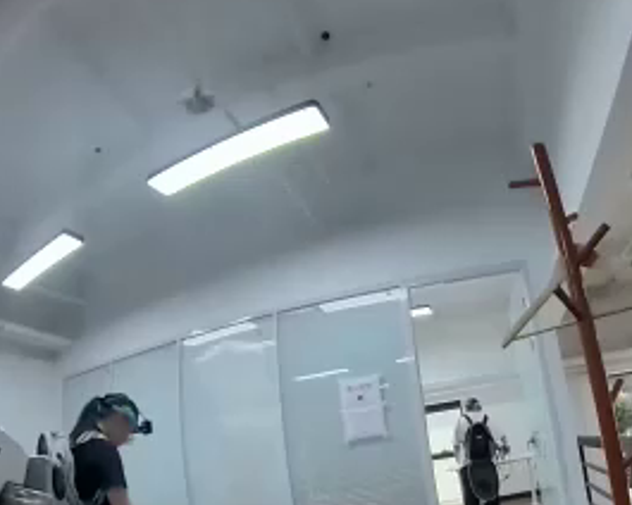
### the depth at the spot at (492, 98)?
around 257 centimeters

### What's the spatial distance between the spot at (296, 98) and the spot at (559, 151)?
around 182 centimeters

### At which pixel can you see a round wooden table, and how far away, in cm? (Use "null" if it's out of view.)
null

